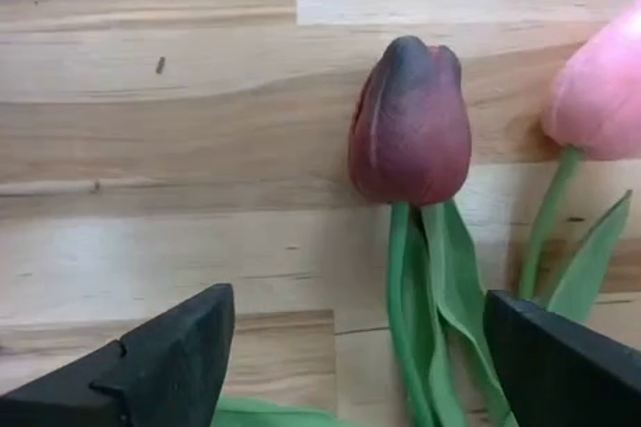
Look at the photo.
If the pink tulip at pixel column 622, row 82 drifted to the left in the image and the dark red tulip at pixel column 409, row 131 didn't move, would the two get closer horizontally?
yes
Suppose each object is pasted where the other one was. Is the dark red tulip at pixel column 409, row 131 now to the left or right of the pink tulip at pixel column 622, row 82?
right
